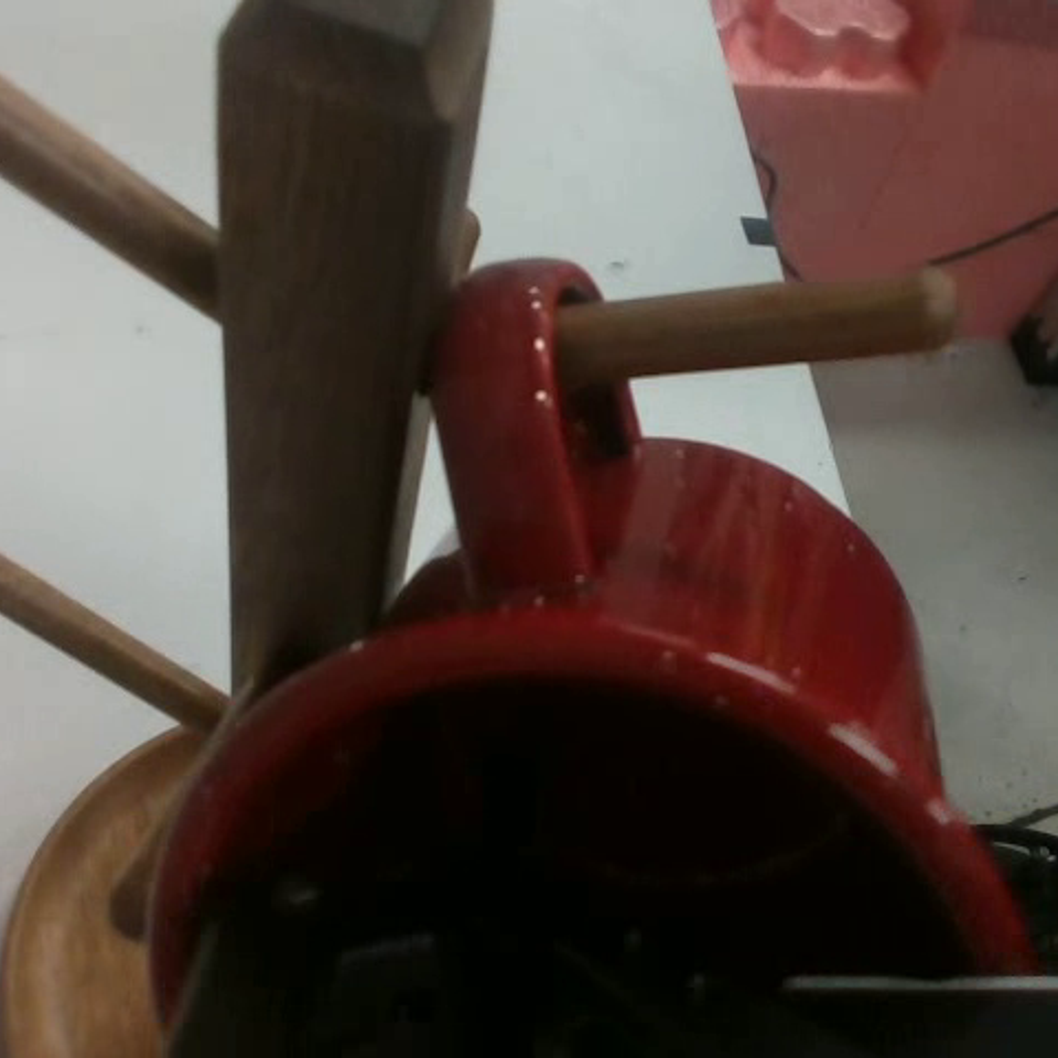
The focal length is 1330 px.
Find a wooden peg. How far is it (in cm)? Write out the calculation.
Position in the image: (754, 329)
Edges: (559, 346), (954, 307)
Apparent size = √((954 − 559)² + (346 − 307)²) = 397 px
True size ≈ 4.3 cm
Depth = focal length × true size / apparent size = 1330 × 4.3 / 397 = 14.4 cm
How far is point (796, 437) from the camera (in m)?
0.550
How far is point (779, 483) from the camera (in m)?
0.186
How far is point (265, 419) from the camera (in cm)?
15.9
